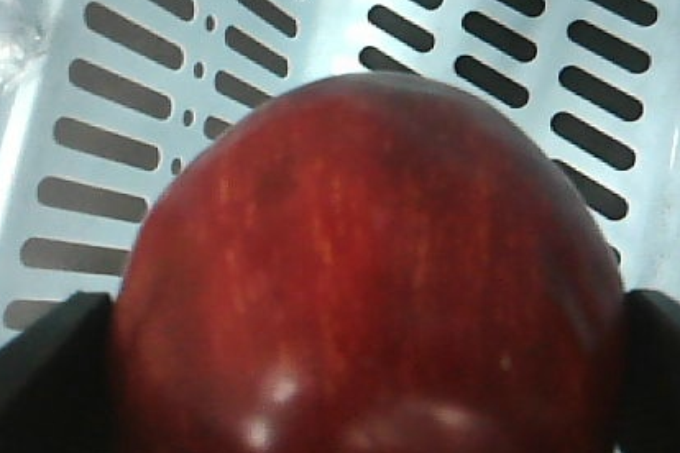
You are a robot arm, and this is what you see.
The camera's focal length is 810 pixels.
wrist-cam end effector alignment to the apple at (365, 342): 0.1 inches left; 0.8 inches up.
